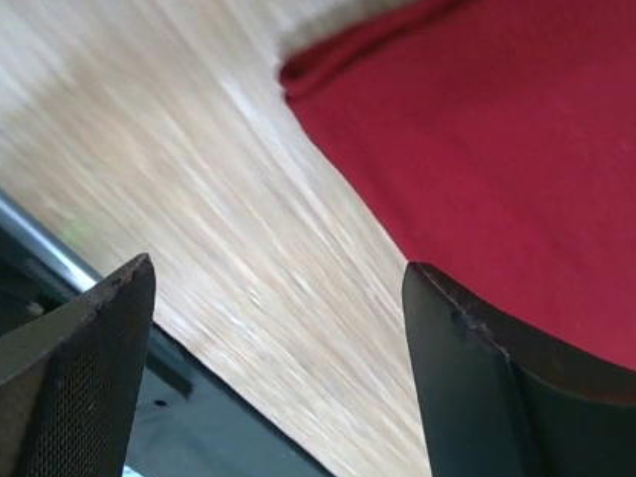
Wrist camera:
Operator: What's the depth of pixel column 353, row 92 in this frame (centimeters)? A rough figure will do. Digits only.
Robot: 18
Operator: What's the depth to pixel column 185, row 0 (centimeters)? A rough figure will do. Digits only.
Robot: 16
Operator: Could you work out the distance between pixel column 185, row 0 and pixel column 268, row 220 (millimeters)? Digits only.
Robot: 89
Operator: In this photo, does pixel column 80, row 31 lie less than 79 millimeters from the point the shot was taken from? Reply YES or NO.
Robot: NO
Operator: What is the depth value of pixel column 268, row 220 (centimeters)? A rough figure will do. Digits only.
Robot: 23
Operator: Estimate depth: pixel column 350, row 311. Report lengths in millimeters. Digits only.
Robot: 266
